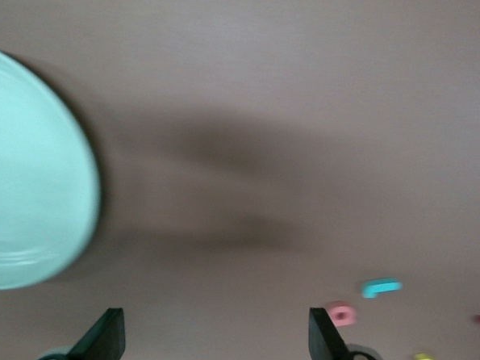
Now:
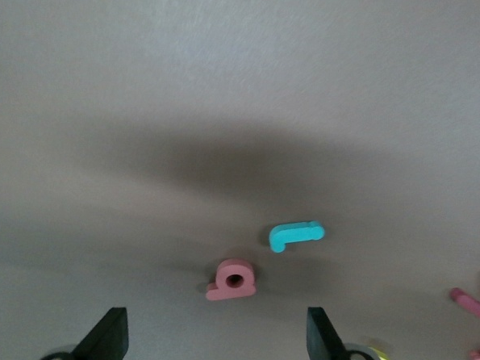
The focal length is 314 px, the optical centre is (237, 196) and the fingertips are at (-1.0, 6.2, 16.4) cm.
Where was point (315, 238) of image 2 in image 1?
[396, 289]
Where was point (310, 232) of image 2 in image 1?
[393, 285]
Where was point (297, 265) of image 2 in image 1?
[381, 304]
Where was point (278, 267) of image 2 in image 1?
[371, 307]
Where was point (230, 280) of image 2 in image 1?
[338, 315]
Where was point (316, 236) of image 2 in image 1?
[397, 288]
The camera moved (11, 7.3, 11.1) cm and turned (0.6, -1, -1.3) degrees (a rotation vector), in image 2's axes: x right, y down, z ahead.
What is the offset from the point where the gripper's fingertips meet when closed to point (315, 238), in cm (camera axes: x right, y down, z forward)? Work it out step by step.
Match in image 1: (396, 289)
Lens distortion: small
Without the rotation = (396, 289) rotated by (-0.6, 1, 1.3) degrees = (401, 297)
Parallax in x = 401 - 315 = 86 px
Pixels from centre = 401 - 237 = 164 px
Depth = (focal length × move right - pixels from centre × move ahead) / parallax = (314 × 11 - 164 × 11.1) / 86 = (3454 - 1820.4) / 86 = 1633.6 / 86 = 19.0 cm
Right of the camera = (x - centre x) × depth / focal length = (315 - 237) × 19.0 / 314 = 4.7 cm
Down from the camera = (y - centre y) × depth / focal length = (238 - 196) × 19.0 / 314 = 2.5 cm
From the fingertips = (right, down, depth) - fingertips = (4.7, 2.5, 19.0) - (-1.0, 6.2, 16.4) = (5.7, -3.7, 2.6) cm
Would the fingertips close on that exact spot? no
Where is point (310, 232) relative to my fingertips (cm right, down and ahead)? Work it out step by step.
Match in image 1: (393, 285)
Lens distortion: small
Without the rotation = (393, 285) rotated by (-0.6, 1, 1.3) degrees = (398, 293)
Parallax in x = 398 - 310 = 88 px
Pixels from centre = 398 - 237 = 161 px
Depth = (focal length × move right - pixels from centre × move ahead) / parallax = (314 × 11 - 161 × 11.1) / 88 = (3454 - 1787.1) / 88 = 1666.9 / 88 = 18.9 cm
Right of the camera = (x - centre x) × depth / focal length = (310 - 237) × 18.9 / 314 = 4.4 cm
Down from the camera = (y - centre y) × depth / focal length = (232 - 196) × 18.9 / 314 = 2.2 cm
From the fingertips = (right, down, depth) - fingertips = (4.4, 2.2, 18.9) - (-1.0, 6.2, 16.4) = (5.4, -4.0, 2.5) cm
Would the fingertips close on that exact spot? no
